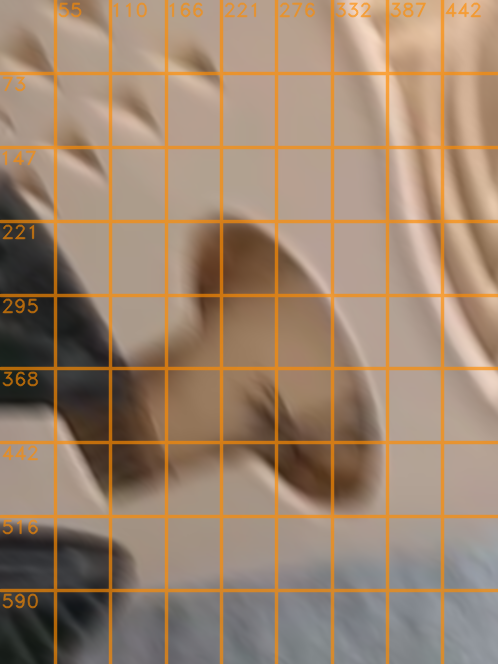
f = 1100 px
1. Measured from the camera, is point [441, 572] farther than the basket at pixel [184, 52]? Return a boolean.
True
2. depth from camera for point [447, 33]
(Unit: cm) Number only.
16.1
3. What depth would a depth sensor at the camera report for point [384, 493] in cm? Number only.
17.0
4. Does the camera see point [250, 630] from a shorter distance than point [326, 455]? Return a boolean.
False
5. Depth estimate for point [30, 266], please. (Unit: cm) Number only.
11.0
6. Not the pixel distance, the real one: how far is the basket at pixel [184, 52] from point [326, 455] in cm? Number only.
6.7
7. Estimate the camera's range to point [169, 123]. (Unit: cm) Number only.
17.7
